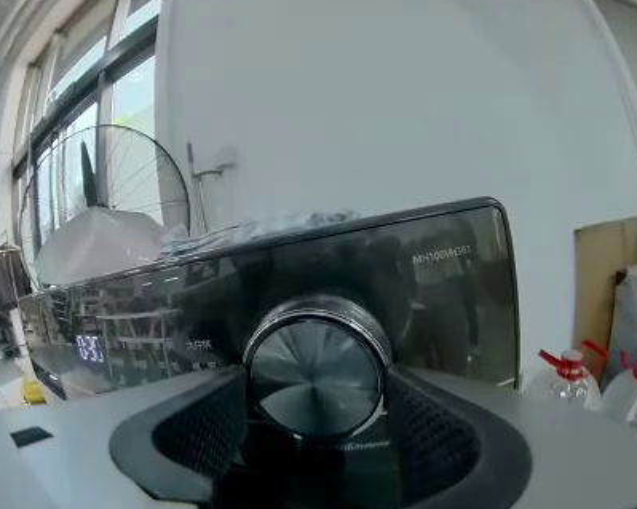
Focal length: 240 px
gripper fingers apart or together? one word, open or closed Open
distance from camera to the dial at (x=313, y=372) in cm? Its depth is about 9.1 cm.
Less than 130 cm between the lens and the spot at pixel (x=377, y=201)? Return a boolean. True
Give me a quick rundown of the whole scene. A dark, glossy appliance panel with a round metallic knob and a lit display sits in front of the camera, with the gripper's black fingers on either side of the knob. Behind it are a plain white wall, tall windows and a large round wire frame on the left. Clear plastic jugs with red tops and some cardboard are on the right.
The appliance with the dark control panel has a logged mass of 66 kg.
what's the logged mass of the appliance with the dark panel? Its logged mass is 66 kg.
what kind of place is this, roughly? Indoor room with white walls
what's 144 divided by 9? 144 divided by 9 is 16.
